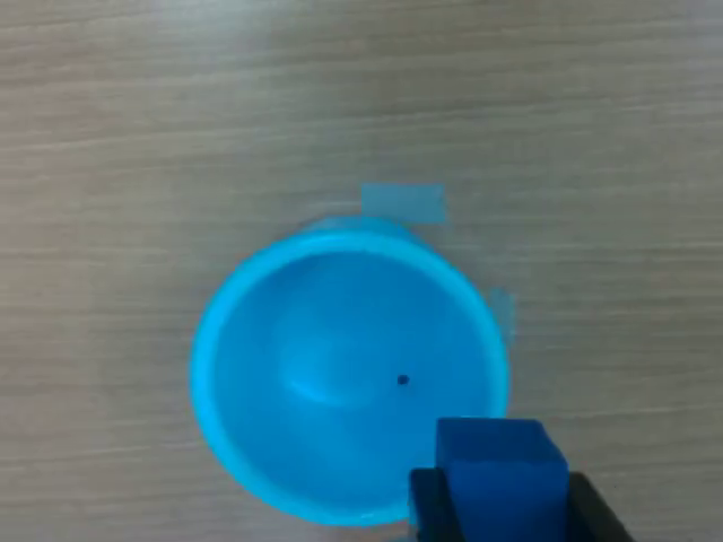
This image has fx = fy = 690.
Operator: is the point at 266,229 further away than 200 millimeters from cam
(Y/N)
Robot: Y
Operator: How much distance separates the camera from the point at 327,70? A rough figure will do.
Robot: It's 261 millimeters away.
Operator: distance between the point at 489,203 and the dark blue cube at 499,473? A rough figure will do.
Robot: Best guess: 150 millimeters.
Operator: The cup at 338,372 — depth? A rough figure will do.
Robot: 288 millimeters from the camera.
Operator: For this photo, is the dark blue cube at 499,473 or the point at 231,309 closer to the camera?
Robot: That's the dark blue cube at 499,473.
